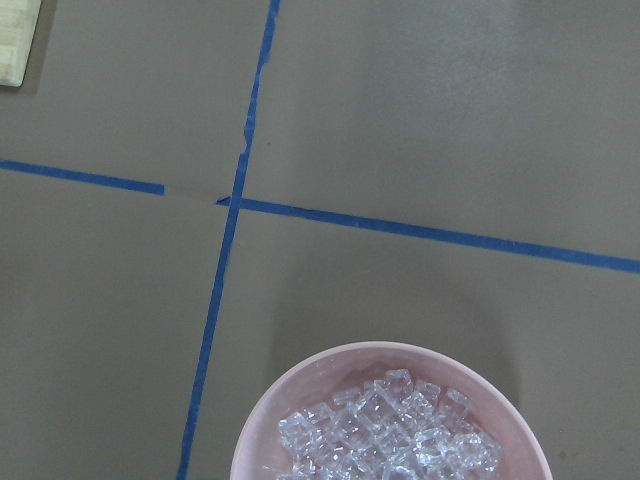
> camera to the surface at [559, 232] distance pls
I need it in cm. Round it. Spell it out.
Thirty-seven centimetres.
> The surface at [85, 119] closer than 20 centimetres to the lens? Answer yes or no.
No.
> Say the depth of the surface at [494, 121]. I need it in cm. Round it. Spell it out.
Thirty-nine centimetres.
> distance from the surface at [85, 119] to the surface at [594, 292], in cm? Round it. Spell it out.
Forty-nine centimetres.
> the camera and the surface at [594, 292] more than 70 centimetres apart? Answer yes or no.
No.
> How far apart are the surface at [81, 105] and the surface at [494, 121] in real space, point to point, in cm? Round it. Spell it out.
Thirty-nine centimetres.
